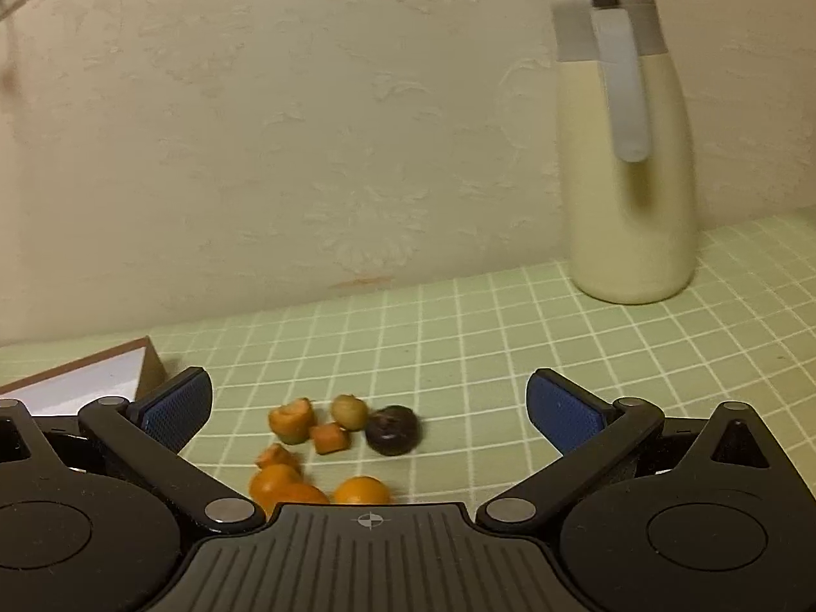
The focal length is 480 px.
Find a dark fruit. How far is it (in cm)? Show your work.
Position in the image: (394, 428)
Opposite edges: (364, 430), (419, 430)
Apparent span = 419 - 364 = 55 px
Real span ≈ 3.7 cm
Depth = focal length * real span / apparent span = 480 * 3.7 / 55 = 32.3 cm
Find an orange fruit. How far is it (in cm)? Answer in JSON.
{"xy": [358, 489], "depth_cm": 25.5}
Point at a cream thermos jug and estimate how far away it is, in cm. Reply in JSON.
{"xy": [622, 130], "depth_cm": 29.2}
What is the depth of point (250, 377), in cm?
44.3
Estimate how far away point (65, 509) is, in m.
0.049
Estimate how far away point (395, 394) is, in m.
0.374
